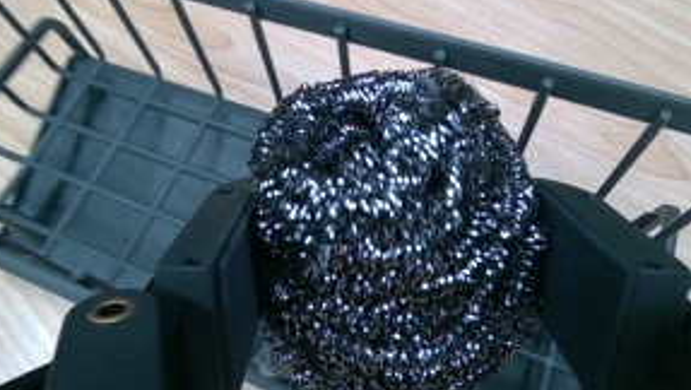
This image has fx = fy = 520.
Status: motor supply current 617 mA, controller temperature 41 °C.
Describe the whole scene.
A gripper with two dark jaws is holding a ball of shiny, coiled metal scouring material. Behind and below it is a dark wire basket with a grid-like bottom. The basket rests on a light surface with a wood-grain look.
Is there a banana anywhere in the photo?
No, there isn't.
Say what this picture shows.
A shiny metal scourer is held between the two black jaws of a gripper, with a dark wire basket behind it.
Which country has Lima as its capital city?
Peru.
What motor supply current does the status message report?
The motor supply current is 617 mA.
What is the depth value of pixel 598,87? I need it in cm. Digits only.
12.0
Quick one: how much further out is pixel 624,136 than the steel scourer at 396,249? I need it in cm. Digits only.
14.3
